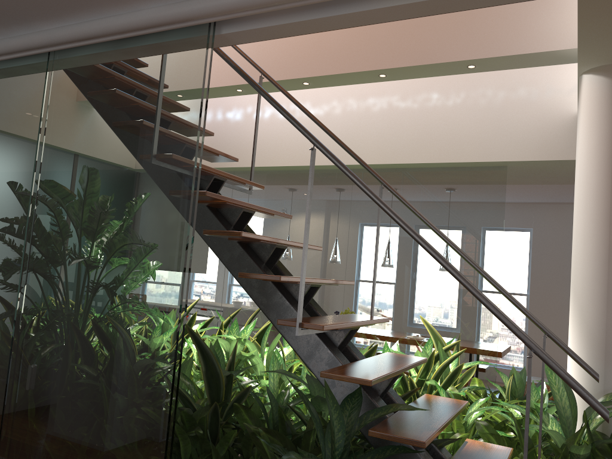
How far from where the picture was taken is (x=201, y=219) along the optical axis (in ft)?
8.43

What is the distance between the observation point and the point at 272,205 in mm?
4716

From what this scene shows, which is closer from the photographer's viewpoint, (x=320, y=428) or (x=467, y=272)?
(x=320, y=428)

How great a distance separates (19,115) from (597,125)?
287cm

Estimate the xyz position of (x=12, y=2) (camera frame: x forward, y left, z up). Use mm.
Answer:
(2117, 1171, 908)

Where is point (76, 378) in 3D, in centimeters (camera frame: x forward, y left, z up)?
(213, 92, -60)

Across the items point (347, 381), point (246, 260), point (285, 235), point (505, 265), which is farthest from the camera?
point (505, 265)

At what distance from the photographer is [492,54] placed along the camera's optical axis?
3076 mm

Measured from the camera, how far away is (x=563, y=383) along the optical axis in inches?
103

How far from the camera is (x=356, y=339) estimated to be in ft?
13.8

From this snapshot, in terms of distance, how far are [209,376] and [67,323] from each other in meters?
0.66

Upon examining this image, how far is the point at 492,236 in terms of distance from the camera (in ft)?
12.6

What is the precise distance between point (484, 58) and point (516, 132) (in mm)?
802

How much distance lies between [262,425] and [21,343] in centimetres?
111

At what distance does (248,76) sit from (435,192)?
2.26 metres

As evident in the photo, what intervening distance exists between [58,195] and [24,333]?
2.02 feet

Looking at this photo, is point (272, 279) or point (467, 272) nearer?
point (272, 279)

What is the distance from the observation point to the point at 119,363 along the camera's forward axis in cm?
204

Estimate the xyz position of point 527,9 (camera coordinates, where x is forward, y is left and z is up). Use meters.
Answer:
(3.02, -1.26, 1.25)

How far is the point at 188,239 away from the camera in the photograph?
197 centimetres

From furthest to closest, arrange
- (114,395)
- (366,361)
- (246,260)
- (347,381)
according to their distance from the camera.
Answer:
(246,260)
(366,361)
(114,395)
(347,381)

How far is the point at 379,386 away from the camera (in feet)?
7.07

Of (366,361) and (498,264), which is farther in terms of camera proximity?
(498,264)
